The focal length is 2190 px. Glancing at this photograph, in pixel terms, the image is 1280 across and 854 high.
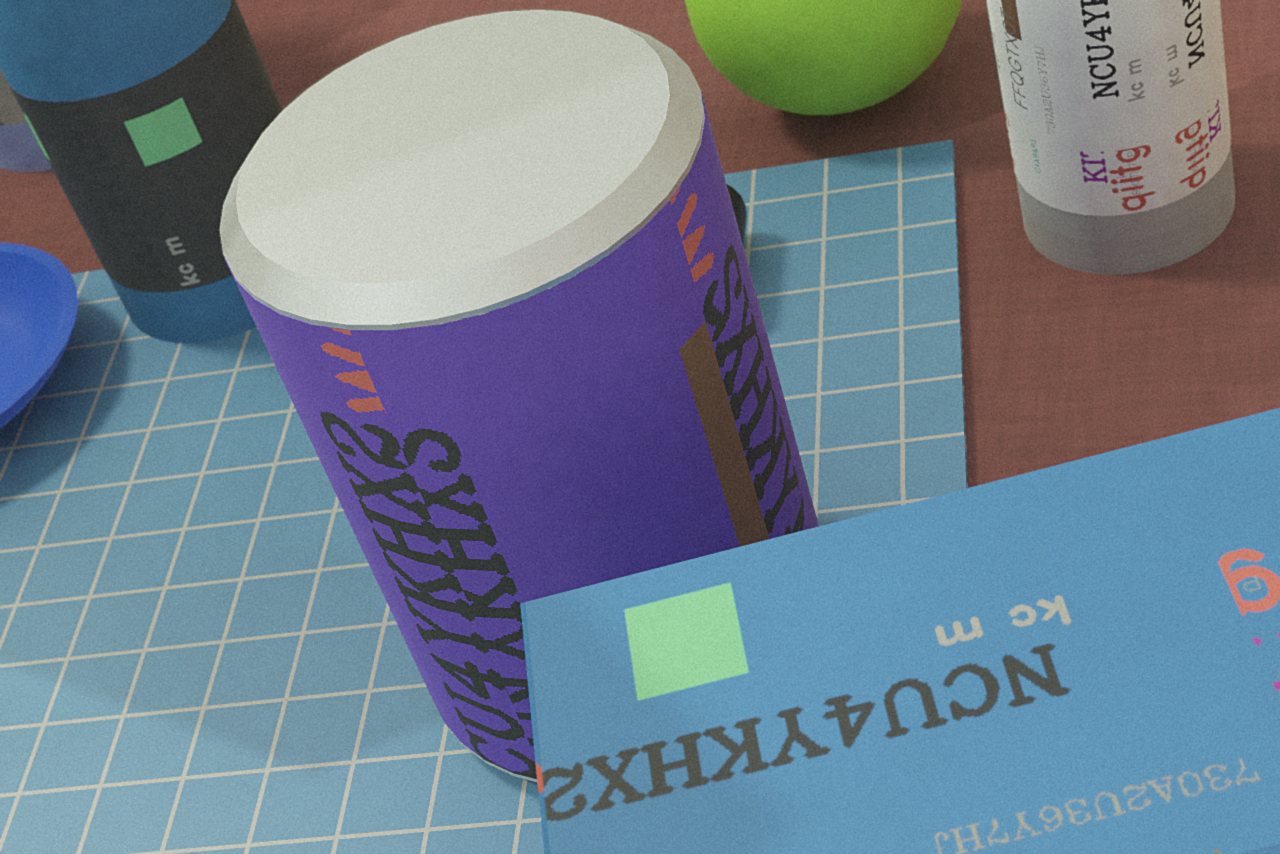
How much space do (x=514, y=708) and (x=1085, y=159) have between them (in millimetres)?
157

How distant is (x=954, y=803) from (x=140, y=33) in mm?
276

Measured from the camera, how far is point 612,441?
31.4 cm

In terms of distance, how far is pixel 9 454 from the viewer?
47.6 cm

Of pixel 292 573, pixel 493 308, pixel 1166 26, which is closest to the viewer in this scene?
pixel 493 308

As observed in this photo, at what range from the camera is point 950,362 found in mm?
423

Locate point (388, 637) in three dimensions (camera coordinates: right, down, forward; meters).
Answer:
(-0.047, 0.039, 0.406)

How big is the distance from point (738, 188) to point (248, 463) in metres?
0.123

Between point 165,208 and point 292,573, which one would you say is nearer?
point 292,573

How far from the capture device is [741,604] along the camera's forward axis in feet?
0.849

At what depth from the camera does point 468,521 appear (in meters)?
0.321

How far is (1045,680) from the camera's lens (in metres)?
0.239

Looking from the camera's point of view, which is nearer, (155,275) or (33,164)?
(155,275)

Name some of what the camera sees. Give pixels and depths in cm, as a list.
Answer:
- can [514,332]: 29.8 cm

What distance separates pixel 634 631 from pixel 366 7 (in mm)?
365

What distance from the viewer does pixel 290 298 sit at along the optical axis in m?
0.304

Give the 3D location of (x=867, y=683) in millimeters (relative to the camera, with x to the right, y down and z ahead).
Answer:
(25, 29, 245)

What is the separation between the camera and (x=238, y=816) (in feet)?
1.253
